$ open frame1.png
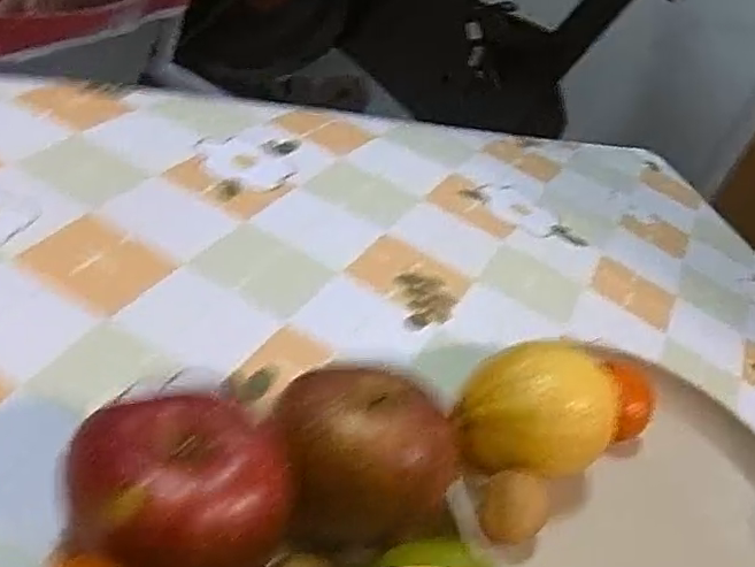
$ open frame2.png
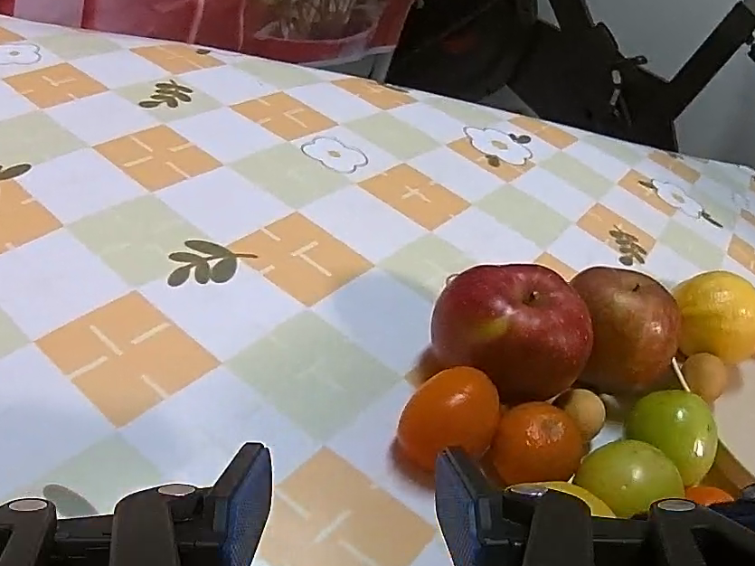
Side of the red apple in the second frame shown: right.
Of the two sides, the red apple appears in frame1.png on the left.
